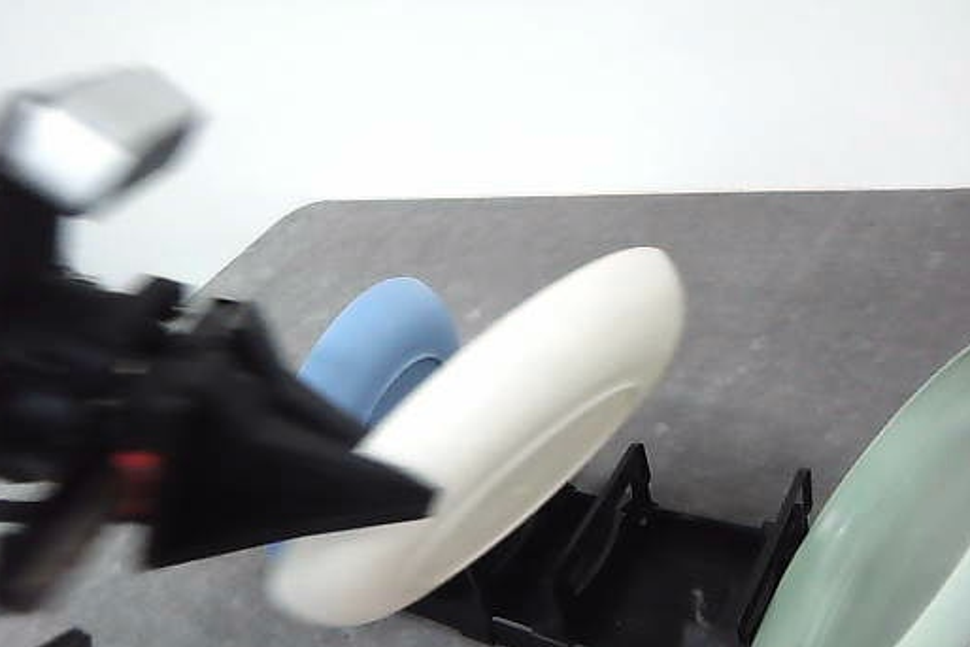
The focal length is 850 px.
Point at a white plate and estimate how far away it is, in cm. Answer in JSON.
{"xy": [512, 415], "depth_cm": 26.4}
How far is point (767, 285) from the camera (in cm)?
64.4
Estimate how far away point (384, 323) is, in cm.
47.0
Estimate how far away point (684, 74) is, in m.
0.713
